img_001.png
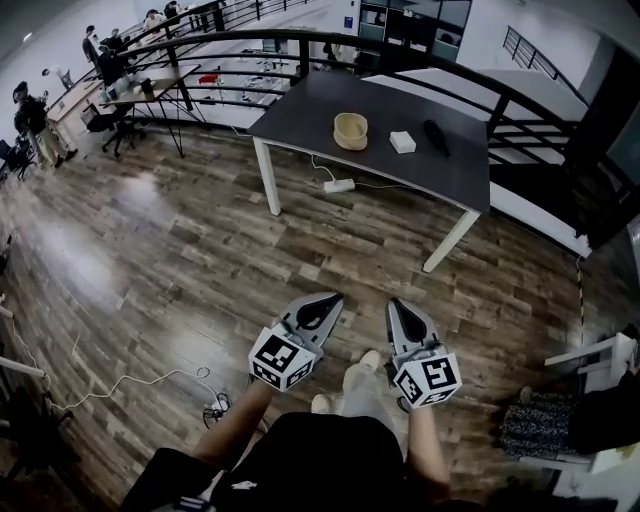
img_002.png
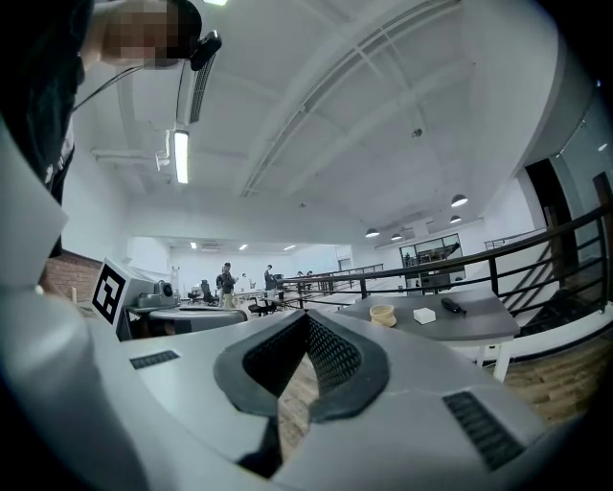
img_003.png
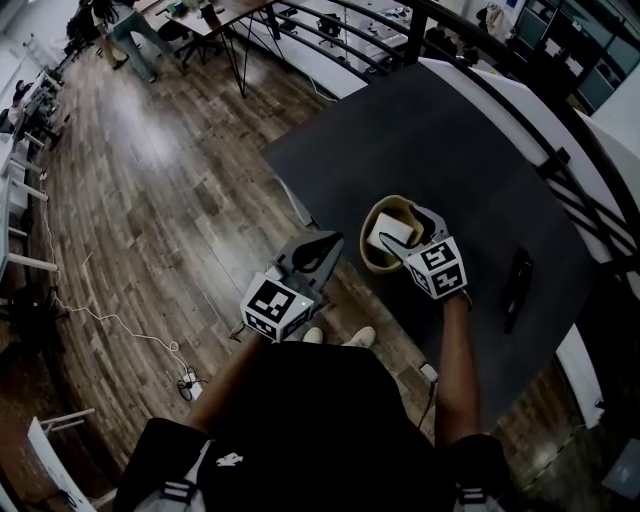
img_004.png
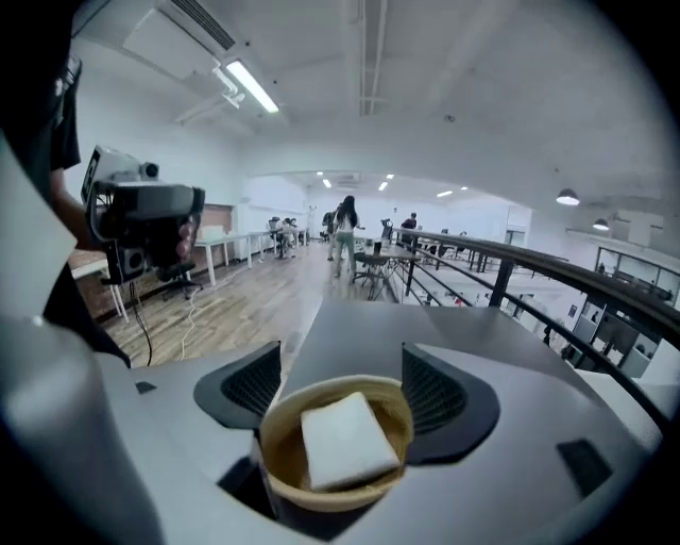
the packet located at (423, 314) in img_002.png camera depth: 0.6 m
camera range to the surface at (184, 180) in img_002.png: 2.0 m
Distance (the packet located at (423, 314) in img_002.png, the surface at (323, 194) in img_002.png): 4.6 m
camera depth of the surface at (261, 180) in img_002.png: 3.7 m
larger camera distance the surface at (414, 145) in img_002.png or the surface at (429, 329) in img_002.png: The surface at (414, 145) in img_002.png
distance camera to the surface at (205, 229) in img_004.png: 2.4 m
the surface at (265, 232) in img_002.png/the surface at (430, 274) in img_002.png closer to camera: The surface at (265, 232) in img_002.png
